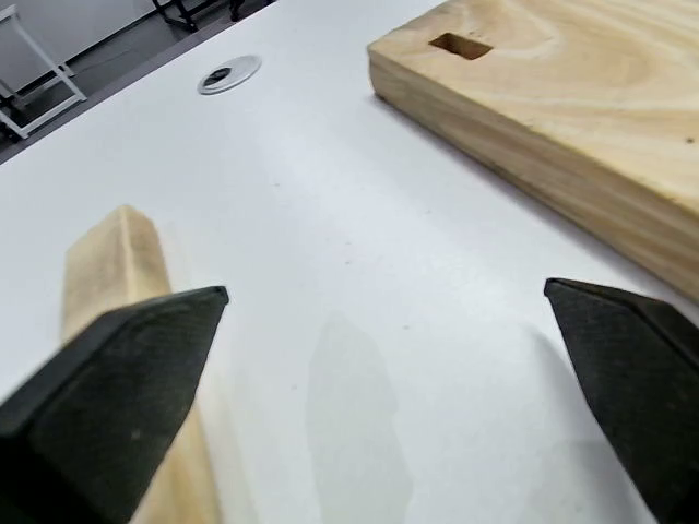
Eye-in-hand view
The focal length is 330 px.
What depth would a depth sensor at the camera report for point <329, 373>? 12.0 centimeters.
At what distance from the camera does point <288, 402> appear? 11.8 centimeters.
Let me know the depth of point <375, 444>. 10.4 centimeters.
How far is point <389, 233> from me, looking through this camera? 14.8 centimeters.
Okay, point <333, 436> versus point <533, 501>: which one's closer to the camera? Point <533, 501>.
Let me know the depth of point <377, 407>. 11.0 centimeters.
